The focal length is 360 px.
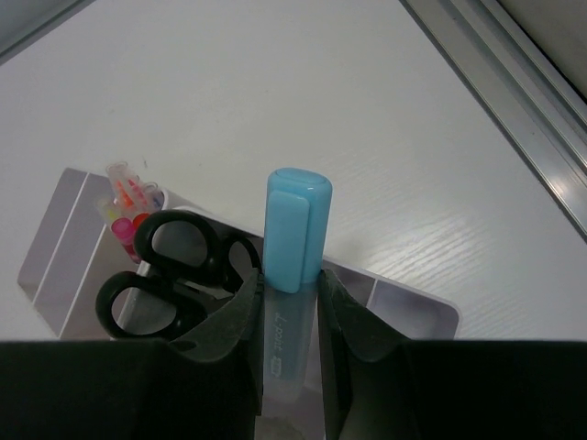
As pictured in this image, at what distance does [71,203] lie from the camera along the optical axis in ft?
0.91

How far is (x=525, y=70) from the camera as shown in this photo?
0.28 m

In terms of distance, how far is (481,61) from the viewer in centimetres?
29.1

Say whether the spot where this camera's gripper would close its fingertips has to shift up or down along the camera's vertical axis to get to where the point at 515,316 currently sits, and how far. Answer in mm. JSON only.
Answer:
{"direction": "down", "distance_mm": 40}

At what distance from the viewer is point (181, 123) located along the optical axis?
13.12 inches

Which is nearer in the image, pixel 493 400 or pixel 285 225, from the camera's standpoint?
pixel 493 400

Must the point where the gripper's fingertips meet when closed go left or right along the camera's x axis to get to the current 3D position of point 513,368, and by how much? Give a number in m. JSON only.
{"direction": "right", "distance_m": 0.022}

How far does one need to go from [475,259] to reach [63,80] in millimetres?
434

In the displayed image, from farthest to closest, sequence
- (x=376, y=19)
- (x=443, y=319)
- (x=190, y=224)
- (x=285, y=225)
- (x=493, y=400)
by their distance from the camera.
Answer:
(x=376, y=19), (x=443, y=319), (x=190, y=224), (x=285, y=225), (x=493, y=400)

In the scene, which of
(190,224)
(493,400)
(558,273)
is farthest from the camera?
(558,273)

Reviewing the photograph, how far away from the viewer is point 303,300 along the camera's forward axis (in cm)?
14.3

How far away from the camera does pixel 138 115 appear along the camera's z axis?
1.138ft

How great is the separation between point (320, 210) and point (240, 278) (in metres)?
0.11

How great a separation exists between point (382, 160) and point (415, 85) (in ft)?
0.22

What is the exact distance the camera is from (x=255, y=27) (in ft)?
1.10

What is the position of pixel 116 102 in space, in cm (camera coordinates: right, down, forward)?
(-18.0, -12.0, 35.6)

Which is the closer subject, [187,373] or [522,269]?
[187,373]

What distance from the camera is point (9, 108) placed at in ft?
1.28

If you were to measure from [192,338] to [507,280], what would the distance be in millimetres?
237

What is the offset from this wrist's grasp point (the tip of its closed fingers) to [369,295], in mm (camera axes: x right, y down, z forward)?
(37, 13, 30)

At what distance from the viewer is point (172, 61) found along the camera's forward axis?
1.148 ft

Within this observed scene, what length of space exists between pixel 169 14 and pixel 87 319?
313 millimetres

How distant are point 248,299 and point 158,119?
28.7cm

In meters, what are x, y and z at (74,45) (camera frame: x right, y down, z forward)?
(-0.242, -0.192, 0.386)

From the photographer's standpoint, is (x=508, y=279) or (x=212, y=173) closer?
(x=508, y=279)

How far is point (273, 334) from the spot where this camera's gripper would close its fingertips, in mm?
26

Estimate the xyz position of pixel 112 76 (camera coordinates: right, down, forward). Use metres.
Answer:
(-0.189, -0.149, 0.365)
